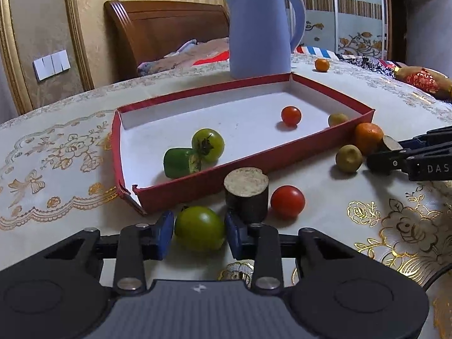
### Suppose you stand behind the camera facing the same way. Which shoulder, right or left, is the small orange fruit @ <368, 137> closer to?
right

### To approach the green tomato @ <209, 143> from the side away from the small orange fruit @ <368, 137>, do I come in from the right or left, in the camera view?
left

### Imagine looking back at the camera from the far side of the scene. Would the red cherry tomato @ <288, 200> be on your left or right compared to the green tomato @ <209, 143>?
left

